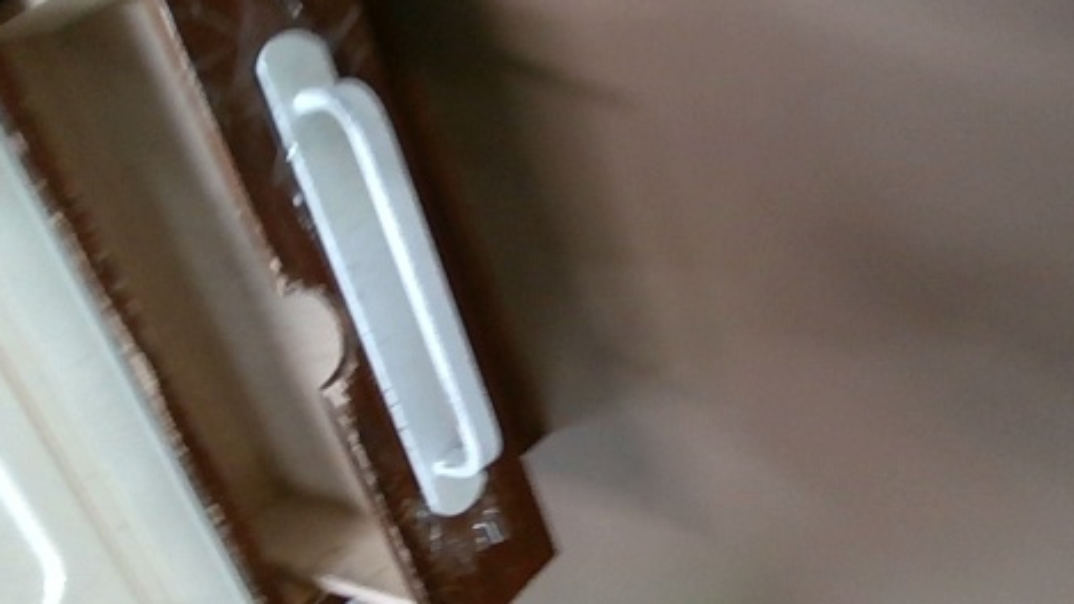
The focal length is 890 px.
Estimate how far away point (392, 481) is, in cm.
37.9
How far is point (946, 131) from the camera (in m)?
0.346
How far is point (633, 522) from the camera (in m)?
0.603
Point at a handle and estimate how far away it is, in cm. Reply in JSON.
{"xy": [335, 129], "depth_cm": 34.3}
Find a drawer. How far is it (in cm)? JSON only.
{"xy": [214, 138], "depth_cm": 31.9}
